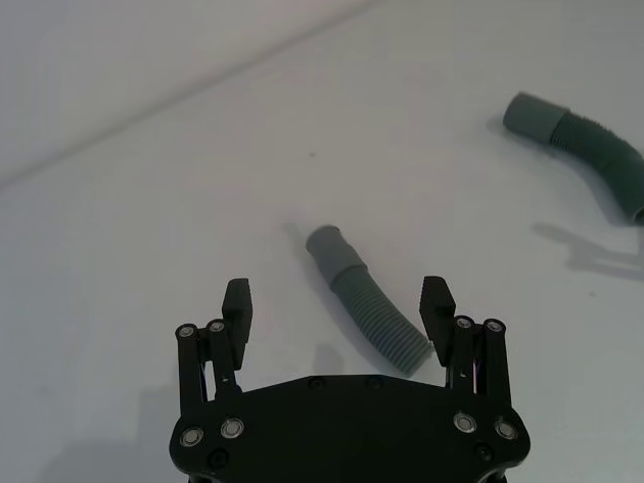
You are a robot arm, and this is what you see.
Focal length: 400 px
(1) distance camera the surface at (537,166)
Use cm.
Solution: 32.6
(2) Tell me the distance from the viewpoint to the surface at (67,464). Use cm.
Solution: 25.1
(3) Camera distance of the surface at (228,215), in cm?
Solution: 34.9
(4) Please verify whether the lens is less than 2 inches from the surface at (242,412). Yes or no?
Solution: No
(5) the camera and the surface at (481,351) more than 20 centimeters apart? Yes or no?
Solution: No
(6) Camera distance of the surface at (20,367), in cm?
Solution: 30.0
